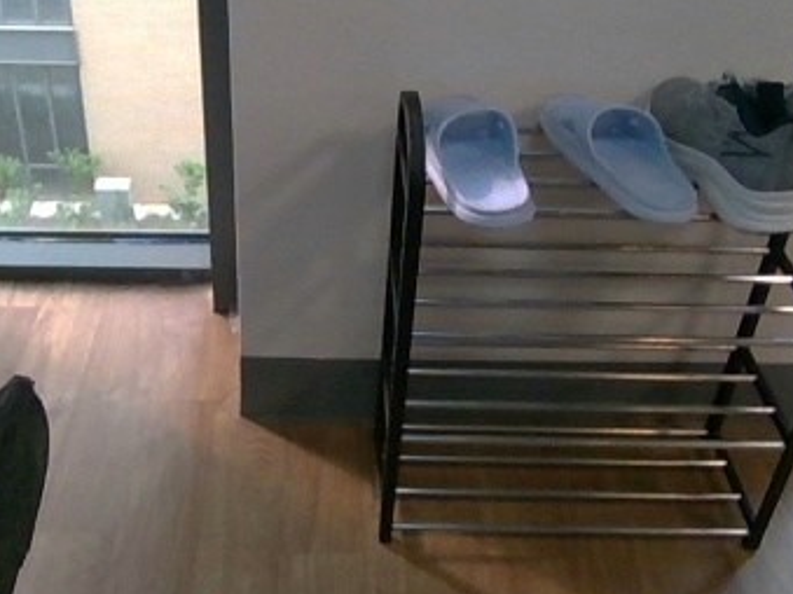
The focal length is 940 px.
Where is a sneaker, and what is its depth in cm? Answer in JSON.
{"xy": [738, 143], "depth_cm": 83.4}
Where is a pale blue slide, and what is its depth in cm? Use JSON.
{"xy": [611, 143], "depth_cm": 89.0}
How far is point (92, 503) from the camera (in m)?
1.157
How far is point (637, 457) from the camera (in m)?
1.171
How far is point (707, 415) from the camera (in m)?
1.181
